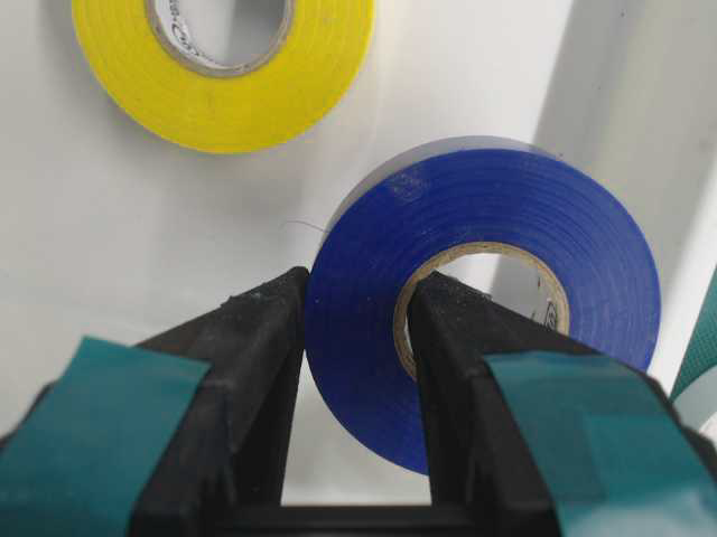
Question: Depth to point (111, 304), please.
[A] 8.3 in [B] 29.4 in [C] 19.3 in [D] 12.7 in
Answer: [A] 8.3 in

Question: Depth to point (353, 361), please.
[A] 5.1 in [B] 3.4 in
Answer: [A] 5.1 in

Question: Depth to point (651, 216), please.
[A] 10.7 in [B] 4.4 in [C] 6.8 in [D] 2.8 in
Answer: [C] 6.8 in

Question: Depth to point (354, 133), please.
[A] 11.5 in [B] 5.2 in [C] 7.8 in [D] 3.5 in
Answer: [C] 7.8 in

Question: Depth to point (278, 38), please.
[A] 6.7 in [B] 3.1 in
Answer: [A] 6.7 in

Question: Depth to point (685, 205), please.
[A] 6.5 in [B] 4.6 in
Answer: [A] 6.5 in

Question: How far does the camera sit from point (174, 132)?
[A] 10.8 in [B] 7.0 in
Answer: [B] 7.0 in

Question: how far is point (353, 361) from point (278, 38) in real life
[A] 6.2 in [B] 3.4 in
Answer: [B] 3.4 in

